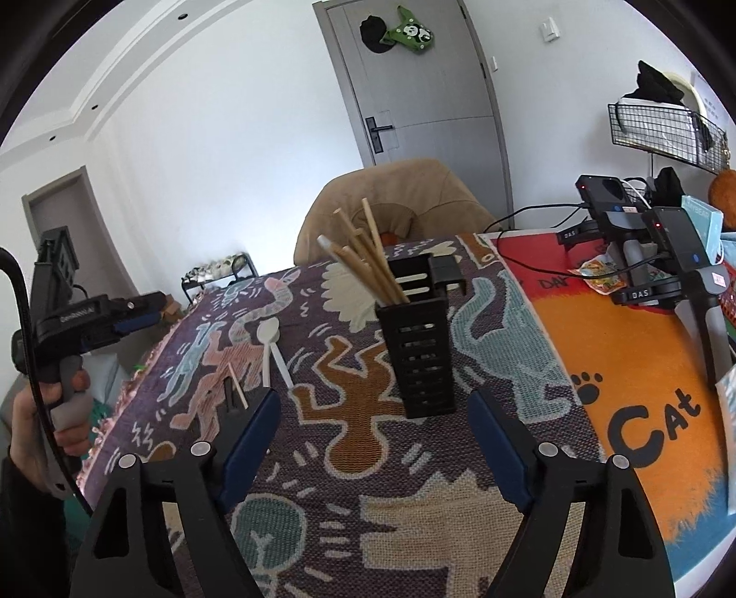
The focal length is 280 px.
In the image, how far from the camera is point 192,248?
1993 mm

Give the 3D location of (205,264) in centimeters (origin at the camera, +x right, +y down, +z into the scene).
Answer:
(-139.8, -44.0, 205.6)

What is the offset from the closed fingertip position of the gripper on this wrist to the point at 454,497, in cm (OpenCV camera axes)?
(6.0, 9.8, 4.5)

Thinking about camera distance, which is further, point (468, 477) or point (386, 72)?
point (386, 72)

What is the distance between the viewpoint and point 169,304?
229.4 cm

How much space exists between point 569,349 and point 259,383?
1.229 ft

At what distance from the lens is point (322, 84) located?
4.120 ft

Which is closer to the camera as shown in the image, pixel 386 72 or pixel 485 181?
pixel 386 72

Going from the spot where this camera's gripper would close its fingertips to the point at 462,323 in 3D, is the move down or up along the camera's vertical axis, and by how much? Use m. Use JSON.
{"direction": "up", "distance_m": 0.028}

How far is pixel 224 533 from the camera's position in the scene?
44 mm

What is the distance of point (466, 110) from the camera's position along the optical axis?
1.279m

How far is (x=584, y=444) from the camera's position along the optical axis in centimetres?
16.0

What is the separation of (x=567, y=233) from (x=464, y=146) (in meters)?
1.418

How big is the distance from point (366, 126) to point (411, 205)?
1.114 m

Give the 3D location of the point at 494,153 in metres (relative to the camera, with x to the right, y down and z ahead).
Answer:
(0.751, -1.003, 1.420)

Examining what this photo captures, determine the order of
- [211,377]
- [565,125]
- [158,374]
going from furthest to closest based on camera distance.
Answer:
[565,125]
[158,374]
[211,377]

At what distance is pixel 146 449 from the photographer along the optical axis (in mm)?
272

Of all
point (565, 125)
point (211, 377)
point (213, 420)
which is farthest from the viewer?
point (565, 125)

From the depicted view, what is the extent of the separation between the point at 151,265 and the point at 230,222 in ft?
3.776

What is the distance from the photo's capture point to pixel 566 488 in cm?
5.2

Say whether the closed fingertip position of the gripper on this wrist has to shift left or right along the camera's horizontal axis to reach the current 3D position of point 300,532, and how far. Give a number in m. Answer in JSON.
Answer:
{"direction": "left", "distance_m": 0.059}

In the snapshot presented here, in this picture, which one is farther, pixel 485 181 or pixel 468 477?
pixel 485 181

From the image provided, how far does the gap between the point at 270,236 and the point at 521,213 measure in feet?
5.543

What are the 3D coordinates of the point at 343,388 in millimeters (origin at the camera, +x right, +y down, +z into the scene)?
(-31, 77, 300)

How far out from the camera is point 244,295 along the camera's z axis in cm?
59.3

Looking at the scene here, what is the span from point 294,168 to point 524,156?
4.510ft

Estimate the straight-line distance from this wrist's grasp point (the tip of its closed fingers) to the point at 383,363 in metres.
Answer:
0.187
